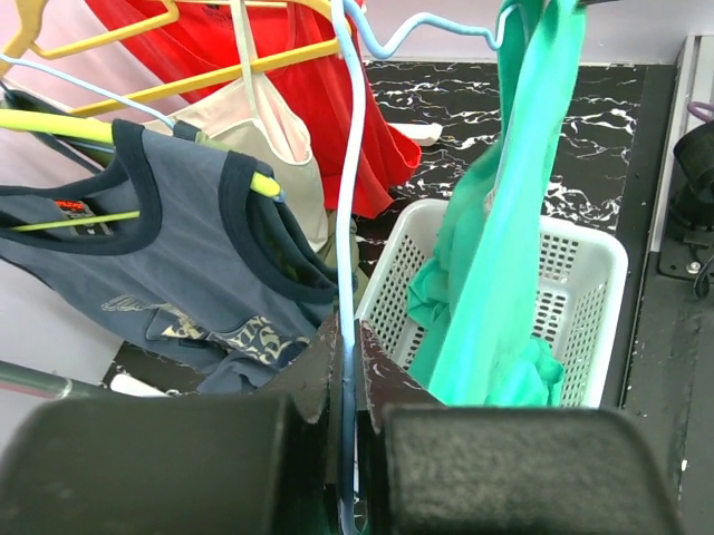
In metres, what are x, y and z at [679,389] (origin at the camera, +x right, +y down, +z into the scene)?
(0.360, 0.132, 0.481)

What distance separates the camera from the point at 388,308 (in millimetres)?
556

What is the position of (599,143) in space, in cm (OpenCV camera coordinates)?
(35.8, -19.1, 64.0)

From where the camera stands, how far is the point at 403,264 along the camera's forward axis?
0.57 m

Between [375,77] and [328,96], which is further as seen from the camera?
[375,77]

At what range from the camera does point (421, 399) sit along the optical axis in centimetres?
7.9

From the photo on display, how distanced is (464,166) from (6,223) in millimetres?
586

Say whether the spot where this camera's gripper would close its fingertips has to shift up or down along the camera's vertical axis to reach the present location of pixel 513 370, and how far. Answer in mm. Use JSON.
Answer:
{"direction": "down", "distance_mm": 89}

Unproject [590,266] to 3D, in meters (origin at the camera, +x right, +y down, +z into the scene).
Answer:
(0.268, -0.005, 0.500)

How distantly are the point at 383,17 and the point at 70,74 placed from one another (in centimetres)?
53.4

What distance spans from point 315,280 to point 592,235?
1.012 feet

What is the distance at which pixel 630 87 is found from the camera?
26.17 inches

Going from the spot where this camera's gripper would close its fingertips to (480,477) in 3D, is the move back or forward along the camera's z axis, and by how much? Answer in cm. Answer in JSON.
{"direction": "back", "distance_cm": 11.3}

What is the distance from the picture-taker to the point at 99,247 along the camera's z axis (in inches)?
14.46

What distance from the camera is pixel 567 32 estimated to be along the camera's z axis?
0.885 feet

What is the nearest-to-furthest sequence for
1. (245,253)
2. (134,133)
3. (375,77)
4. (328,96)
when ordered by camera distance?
(134,133)
(245,253)
(328,96)
(375,77)

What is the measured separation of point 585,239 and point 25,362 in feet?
2.48

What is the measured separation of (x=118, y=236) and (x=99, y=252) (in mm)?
37

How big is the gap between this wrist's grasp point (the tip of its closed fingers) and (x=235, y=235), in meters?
0.18

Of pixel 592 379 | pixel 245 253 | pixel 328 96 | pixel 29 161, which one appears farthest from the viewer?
pixel 29 161

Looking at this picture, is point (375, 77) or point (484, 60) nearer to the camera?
point (484, 60)

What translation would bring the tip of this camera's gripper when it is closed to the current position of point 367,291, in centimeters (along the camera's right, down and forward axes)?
(1.3, 0.5, 38.1)

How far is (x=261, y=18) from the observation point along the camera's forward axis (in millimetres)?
397

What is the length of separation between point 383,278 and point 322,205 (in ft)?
0.43

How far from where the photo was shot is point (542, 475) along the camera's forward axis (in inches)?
1.20

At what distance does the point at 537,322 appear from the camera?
55.5 centimetres

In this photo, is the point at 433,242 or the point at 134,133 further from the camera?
the point at 433,242
